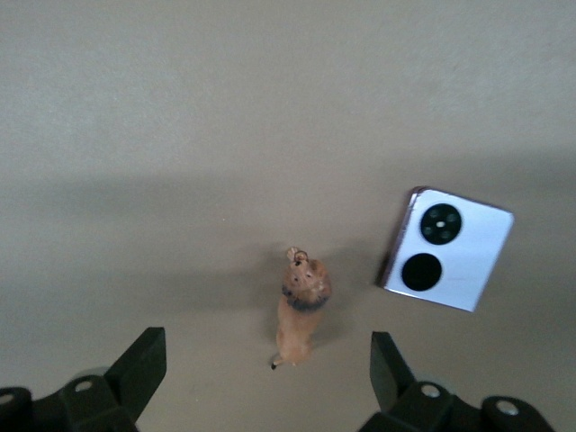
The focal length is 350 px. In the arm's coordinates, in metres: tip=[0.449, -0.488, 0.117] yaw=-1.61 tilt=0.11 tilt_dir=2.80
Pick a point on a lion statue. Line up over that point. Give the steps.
Lion statue: pixel (301, 310)
Spot straight below the gripper: (283, 266)
Gap right in the image ≈ 0.015 m
Gap up in the image ≈ -0.008 m
Image right, in the arm's axes = (cos(yaw), sin(yaw)) = (cos(-1.61), sin(-1.61)) = (-0.039, -0.999)
Image up, in the arm's axes = (-sin(yaw), cos(yaw)) = (0.999, -0.039)
Move = gap right × image right + gap up × image up = 0.015 × (-0.039, -0.999) + (-0.008) × (0.999, -0.039) = (-0.009, -0.015) m
New position = tip + move = (0.449, -0.488) + (-0.009, -0.015) = (0.440, -0.503) m
Length of the move = √((-0.009)² + (-0.015)²) = 0.017 m
Lined up to begin with (within 0.02 m)? 0.017 < 0.02, so yes
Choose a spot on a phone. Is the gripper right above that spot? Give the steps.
Phone: pixel (445, 261)
Spot straight below the gripper: (283, 266)
Gap right in the image ≈ 0.125 m
Gap up in the image ≈ 0.008 m
Image right, in the arm's axes = (cos(yaw), sin(yaw)) = (cos(-1.61), sin(-1.61)) = (-0.039, -0.999)
Image up, in the arm's axes = (-sin(yaw), cos(yaw)) = (0.999, -0.039)
Move = gap right × image right + gap up × image up = 0.125 × (-0.039, -0.999) + 0.008 × (0.999, -0.039) = (0.003, -0.125) m
New position = tip + move = (0.449, -0.488) + (0.003, -0.125) = (0.452, -0.613) m
Length of the move = √(0.003² + (-0.125)²) = 0.125 m
Lined up (within 0.02 m)? 0.125 ≥ 0.02, so no
